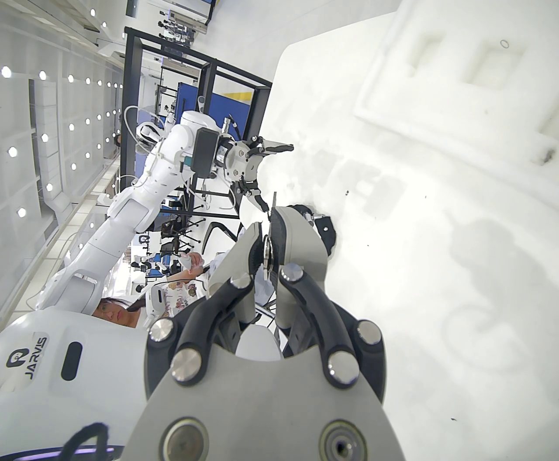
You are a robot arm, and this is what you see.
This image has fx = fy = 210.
[request] distance from camera to the key at (266, 254)? Reply in plain English.
[reply] About 11.4 centimeters from the camera.
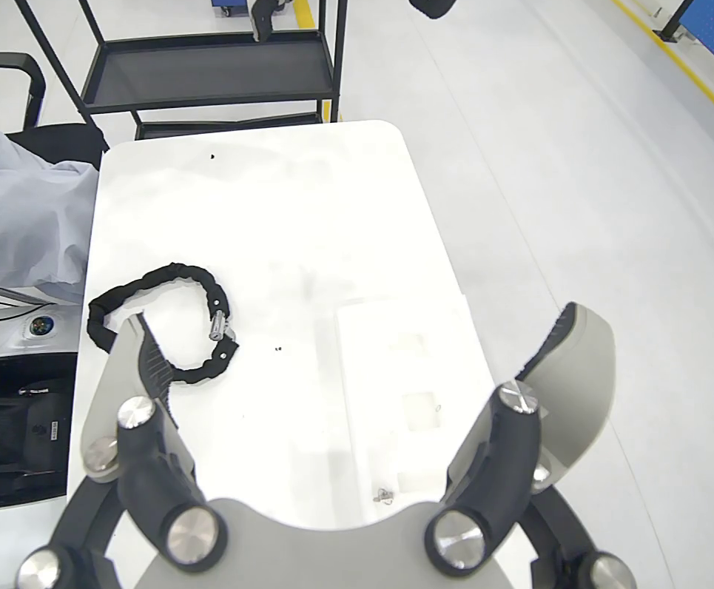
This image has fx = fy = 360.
[request] distance from camera to the black shelf cart at (210, 73)? Reply in plain English.
[reply] About 108.4 centimeters from the camera.
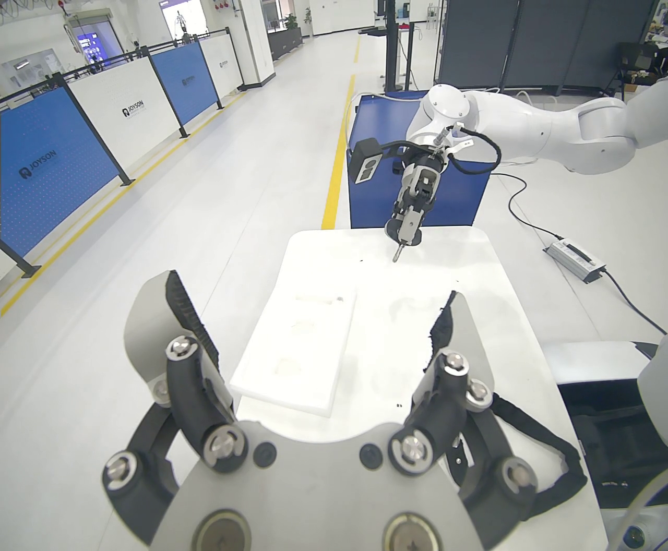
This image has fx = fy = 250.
[request] distance from camera to the point at (510, 356)? Reply in plain English.
[reply] About 48.3 centimeters from the camera.
